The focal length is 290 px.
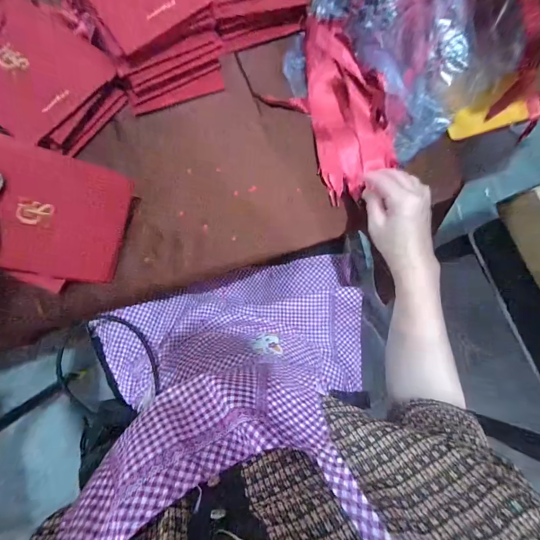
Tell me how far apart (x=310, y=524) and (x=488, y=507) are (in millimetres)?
107

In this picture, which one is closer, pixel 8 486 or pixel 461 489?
pixel 461 489

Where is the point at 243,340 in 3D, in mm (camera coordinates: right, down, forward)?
(-38, 101, 410)

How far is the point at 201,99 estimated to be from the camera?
1.403 feet

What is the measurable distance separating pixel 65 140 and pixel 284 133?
300 millimetres

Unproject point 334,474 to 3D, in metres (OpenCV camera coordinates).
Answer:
(0.042, 0.133, 0.186)

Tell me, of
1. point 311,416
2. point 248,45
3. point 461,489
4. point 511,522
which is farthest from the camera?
point 248,45

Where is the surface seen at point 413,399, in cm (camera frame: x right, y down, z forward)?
(17.4, 15.7, 34.6)

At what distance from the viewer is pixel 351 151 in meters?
0.419

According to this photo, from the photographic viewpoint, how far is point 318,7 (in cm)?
45.7

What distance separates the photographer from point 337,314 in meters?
0.450

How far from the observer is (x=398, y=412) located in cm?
34.0

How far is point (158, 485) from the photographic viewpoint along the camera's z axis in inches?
7.92

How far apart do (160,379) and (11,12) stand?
50.2 centimetres

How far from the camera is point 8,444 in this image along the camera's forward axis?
760 millimetres

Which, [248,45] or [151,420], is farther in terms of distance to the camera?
[248,45]

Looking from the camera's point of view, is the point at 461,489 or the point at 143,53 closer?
the point at 461,489

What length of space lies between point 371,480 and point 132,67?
0.522 meters

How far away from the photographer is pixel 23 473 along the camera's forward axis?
77.6 centimetres

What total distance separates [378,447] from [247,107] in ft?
1.486

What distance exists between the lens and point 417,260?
0.321m

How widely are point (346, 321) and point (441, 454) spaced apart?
24.9cm

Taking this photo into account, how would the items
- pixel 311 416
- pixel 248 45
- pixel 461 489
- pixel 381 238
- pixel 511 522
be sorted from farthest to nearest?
pixel 248 45
pixel 381 238
pixel 311 416
pixel 461 489
pixel 511 522
